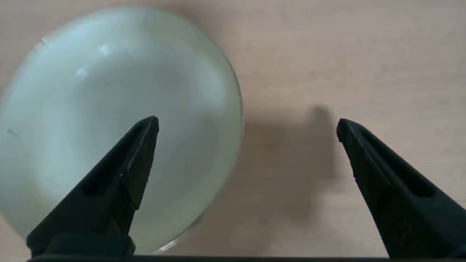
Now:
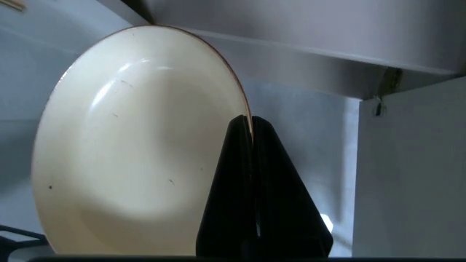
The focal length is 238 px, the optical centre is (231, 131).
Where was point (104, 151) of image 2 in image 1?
out of view
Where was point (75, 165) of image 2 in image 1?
out of view
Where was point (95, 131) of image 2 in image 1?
out of view
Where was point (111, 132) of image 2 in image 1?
out of view
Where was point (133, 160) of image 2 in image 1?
out of view
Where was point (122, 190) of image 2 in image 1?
out of view
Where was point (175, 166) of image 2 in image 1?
out of view
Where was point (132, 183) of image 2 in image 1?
out of view
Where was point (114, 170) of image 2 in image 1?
out of view
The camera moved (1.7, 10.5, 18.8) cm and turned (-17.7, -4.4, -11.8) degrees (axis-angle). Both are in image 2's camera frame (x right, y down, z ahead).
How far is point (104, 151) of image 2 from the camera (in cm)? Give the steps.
Same point in image 1: out of view, so can't triangulate
Estimated depth ≈ 17.3 cm
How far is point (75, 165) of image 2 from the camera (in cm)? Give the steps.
Same point in image 1: out of view, so can't triangulate
Estimated depth ≈ 16.9 cm
